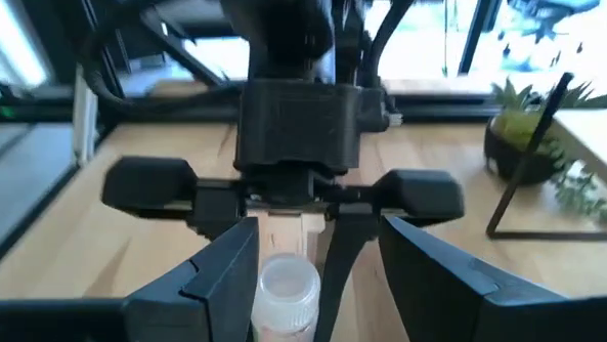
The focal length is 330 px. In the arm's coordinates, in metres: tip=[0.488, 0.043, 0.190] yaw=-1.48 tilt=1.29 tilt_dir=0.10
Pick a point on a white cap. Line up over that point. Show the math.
White cap: at (285, 308)
Going straight down, the gripper lands at: (321, 317)
Error right in the picture ≈ -0.015 m
Error up in the picture ≈ 0.000 m
Picture right, in the arm's axes = (cos(yaw), sin(yaw)) = (cos(-1.48), sin(-1.48)) = (0.091, -0.996)
Picture up, in the arm's axes = (-sin(yaw), cos(yaw)) = (0.996, 0.091)
Move = error right × picture right + error up × picture up = -0.015 × (0.091, -0.996) + 0.000 × (0.996, 0.091) = (-0.001, 0.015) m
Goal = tip + move = (0.488, 0.043) + (-0.001, 0.015) = (0.487, 0.058) m
Length of the move = √((-0.001)² + 0.015²) = 0.015 m
Lined up before the move (within 0.02 m)? 0.015 < 0.02, so yes
